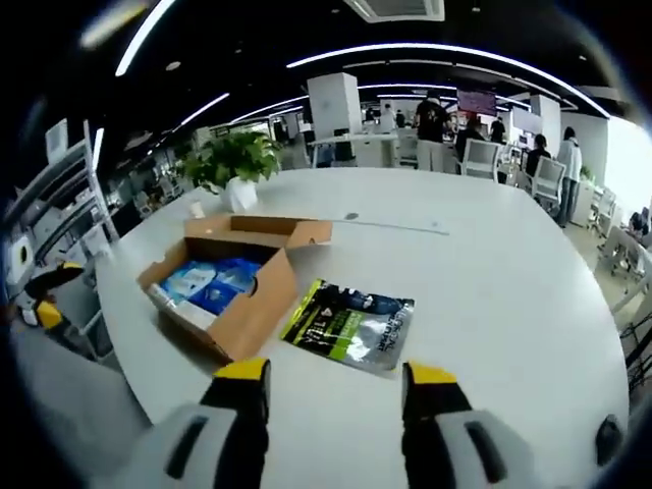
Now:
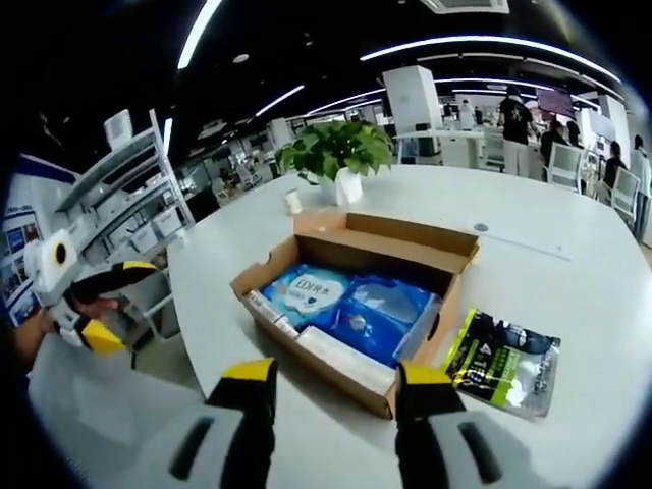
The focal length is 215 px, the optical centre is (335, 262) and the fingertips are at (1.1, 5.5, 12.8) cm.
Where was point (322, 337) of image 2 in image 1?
[190, 307]
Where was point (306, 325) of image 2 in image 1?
[182, 301]
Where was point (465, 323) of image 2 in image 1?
[309, 292]
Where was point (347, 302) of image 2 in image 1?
[213, 282]
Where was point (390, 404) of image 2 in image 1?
[219, 343]
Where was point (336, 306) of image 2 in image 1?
[206, 287]
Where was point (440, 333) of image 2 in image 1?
[268, 296]
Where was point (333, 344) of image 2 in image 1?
[194, 309]
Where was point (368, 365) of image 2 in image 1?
[211, 319]
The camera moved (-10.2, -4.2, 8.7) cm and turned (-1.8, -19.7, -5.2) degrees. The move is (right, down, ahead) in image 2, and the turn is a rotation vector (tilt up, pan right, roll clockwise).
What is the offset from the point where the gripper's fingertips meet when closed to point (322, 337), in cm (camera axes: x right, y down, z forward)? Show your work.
In image 1: (190, 307)
Lens distortion: large, but it mostly cancels out here
Without the rotation = (190, 307) rotated by (1.8, 19.7, 5.2) degrees = (278, 286)
Disparity in y = 286 - 337 = -51 px
Pixels from centre = 286 - 262 = 24 px
Depth = (focal length * move down - pixels from centre * move ahead) / disparity = (215 * (-4.2) - 24 * 8.7) / (-51) = (-903 - 208.8) / (-51) = -1111.8 / (-51) = 21.8 cm
Right of the camera: about -1.4 cm
Down from the camera: about 8.0 cm
Offset = (right, down, depth) - fingertips = (-1.4, 8.0, 21.8) - (1.1, 5.5, 12.8) = (-2.5, 2.5, 9.0) cm
Between the fingers? no
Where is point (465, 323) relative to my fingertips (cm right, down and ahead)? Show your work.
In image 1: (309, 292)
Lens distortion: too large to triangulate
Depth: about 24.3 cm
Right of the camera: about 17.5 cm
Down from the camera: about 8.3 cm
Offset = (right, down, depth) - fingertips = (17.5, 8.3, 24.3) - (1.1, 5.5, 12.8) = (16.4, 2.8, 11.5) cm
Between the fingers? no
